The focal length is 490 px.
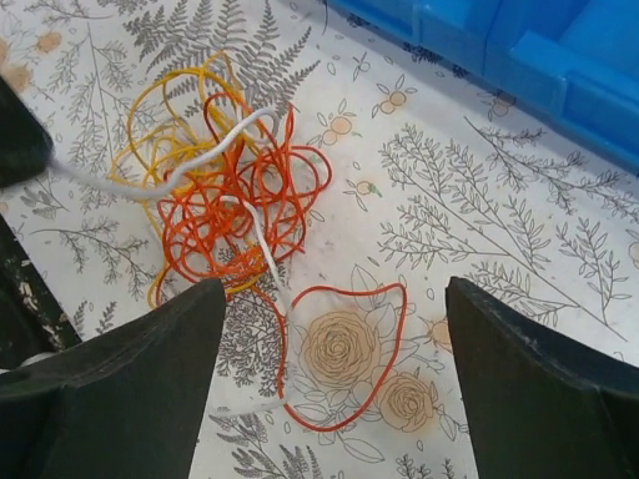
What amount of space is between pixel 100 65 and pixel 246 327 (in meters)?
0.23

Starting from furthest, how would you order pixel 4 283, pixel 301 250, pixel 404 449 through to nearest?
pixel 4 283 → pixel 301 250 → pixel 404 449

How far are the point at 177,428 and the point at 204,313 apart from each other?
0.099 ft

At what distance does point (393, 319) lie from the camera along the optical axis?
249 mm

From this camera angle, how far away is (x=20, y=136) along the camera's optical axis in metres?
0.10

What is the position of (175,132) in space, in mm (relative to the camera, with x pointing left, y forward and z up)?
(92, 317, 69)

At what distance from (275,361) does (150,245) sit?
0.11m

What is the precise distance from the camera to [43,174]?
0.369ft

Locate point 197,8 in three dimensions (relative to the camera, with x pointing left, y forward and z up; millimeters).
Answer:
(86, 344, 164)

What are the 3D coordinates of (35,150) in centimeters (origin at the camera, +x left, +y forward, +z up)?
(6.0, 10.5, 1.9)

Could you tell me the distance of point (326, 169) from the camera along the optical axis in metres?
0.28

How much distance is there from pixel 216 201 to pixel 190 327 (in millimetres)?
181

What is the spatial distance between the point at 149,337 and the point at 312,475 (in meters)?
0.17

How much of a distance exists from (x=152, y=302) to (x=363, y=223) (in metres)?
0.13

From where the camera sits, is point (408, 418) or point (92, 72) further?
point (92, 72)

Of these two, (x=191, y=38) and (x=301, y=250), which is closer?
(x=301, y=250)

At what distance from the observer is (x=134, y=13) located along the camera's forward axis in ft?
1.18

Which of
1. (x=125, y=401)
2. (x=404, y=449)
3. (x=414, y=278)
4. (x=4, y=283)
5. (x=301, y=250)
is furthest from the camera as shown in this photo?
(x=4, y=283)

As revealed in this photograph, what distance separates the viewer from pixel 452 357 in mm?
236

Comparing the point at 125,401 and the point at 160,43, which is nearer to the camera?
the point at 125,401

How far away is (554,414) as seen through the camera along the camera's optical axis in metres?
0.08

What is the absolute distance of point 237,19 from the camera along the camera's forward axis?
332mm

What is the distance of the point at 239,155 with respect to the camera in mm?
296
